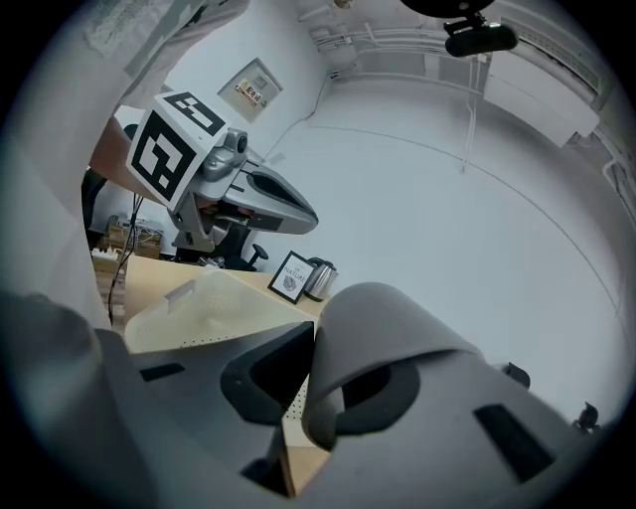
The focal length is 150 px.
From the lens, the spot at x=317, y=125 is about 149.8 cm away.
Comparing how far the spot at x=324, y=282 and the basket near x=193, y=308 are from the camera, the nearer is the basket near x=193, y=308.
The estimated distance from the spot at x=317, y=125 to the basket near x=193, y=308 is 207.4 cm.
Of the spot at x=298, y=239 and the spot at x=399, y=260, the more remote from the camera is the spot at x=298, y=239.
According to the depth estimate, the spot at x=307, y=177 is 139.1 cm from the camera.
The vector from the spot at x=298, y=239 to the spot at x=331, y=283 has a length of 58.2 cm.
